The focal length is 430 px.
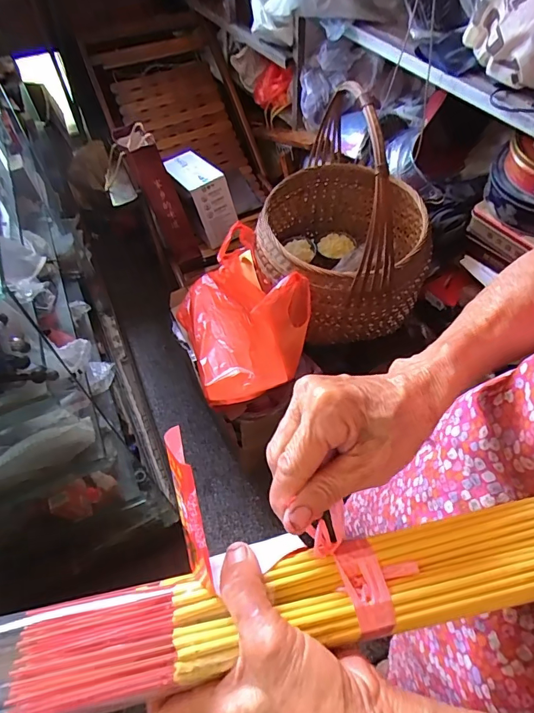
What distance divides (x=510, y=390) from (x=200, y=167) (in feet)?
4.155

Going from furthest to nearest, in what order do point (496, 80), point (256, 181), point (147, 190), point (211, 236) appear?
point (256, 181)
point (211, 236)
point (147, 190)
point (496, 80)

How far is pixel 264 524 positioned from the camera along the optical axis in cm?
118.3

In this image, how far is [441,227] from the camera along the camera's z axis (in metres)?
1.083

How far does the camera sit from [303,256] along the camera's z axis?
1.212m

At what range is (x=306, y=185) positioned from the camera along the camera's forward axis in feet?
3.793

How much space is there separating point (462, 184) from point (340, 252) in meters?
0.347

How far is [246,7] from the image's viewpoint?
1656mm

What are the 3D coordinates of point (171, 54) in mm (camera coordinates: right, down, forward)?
(-383, -1207, 1715)

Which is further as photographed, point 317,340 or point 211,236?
point 211,236

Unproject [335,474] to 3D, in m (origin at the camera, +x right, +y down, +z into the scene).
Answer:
(0.039, 0.067, 0.245)

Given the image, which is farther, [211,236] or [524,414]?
[211,236]

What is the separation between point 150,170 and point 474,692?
3.946 ft

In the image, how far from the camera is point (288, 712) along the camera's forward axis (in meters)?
0.192

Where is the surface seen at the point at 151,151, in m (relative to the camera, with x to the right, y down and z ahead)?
(-0.308, -0.548, 1.147)

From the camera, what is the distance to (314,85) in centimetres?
134.5

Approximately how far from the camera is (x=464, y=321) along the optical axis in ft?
1.013

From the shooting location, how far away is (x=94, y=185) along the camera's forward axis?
1.868 metres

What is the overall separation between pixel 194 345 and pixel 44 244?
0.425 m

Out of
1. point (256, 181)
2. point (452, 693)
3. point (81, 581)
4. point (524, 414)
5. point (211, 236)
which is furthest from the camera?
point (256, 181)

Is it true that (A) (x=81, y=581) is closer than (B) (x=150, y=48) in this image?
Yes

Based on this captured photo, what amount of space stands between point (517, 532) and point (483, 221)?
0.894 meters

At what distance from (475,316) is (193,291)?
91.1cm
